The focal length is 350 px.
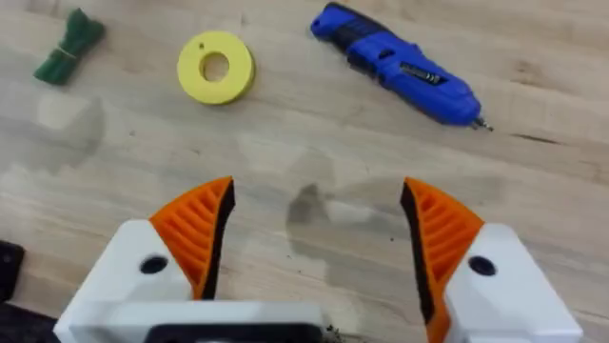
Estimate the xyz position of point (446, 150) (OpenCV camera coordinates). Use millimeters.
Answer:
(160, -19, 401)

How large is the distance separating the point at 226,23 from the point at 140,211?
0.834ft

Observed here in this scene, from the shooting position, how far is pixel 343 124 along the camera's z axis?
0.412 meters

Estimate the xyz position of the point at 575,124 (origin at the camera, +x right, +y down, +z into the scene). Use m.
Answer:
(0.302, -0.048, 0.393)

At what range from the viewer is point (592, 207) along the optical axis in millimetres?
386

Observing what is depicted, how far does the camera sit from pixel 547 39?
40.0 centimetres

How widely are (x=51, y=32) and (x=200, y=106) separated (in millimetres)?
221

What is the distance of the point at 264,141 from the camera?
41.8 centimetres

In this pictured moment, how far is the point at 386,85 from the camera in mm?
386

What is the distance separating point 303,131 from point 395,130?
0.356ft

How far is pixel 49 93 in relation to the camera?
44.1cm

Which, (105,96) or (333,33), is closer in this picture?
(333,33)

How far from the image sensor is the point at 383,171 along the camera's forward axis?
0.406m

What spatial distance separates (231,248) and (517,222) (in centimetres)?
32.9

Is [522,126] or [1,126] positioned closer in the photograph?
[522,126]

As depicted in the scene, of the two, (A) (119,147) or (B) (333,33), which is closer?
(B) (333,33)

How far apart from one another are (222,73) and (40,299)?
0.358 meters

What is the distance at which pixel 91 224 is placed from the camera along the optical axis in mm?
428

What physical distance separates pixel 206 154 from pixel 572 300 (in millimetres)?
448

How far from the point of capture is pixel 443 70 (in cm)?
37.0

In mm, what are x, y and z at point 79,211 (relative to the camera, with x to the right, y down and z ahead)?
(-284, 55, 430)
